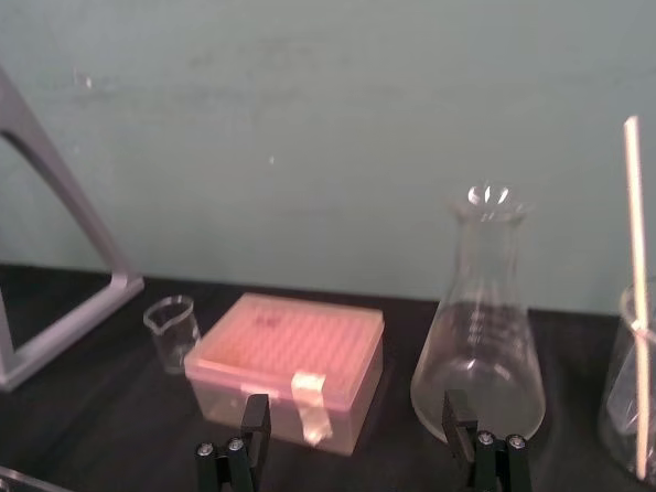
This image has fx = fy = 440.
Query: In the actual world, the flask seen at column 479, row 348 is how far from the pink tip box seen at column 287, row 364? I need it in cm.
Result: 11.8
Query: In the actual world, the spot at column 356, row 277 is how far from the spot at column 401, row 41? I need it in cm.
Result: 36.8
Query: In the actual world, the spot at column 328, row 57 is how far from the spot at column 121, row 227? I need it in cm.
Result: 53.1
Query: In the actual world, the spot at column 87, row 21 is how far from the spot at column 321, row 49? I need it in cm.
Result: 38.2
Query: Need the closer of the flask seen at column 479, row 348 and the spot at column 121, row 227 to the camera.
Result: flask seen at column 479, row 348
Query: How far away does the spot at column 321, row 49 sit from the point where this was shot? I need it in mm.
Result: 584
